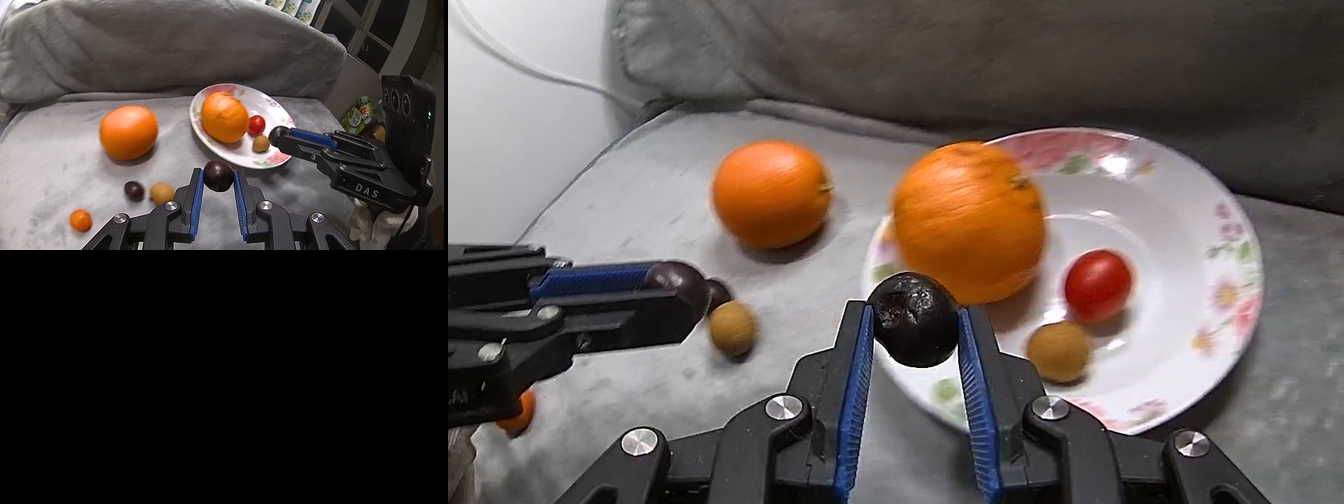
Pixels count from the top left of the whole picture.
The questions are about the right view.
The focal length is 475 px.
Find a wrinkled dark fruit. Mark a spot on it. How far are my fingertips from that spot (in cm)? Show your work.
Where the fingertips would meet: at (912, 328), depth ≈ 12.9 cm
Wrinkled dark fruit: at (914, 319), depth ≈ 11.5 cm
Forward = object depth - fingertip depth = 11.5 - 12.9 = -1.4 cm
Right of the fingertips ≈ 0.0 cm
Down from the fingertips ≈ -0.6 cm
Distance = √(forward² + right² + down²) = √((-1.4)² + 0.0² + (-0.6)²) = 1.5 cm
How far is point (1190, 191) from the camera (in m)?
0.206
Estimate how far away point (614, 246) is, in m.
0.321
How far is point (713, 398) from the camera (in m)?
0.206
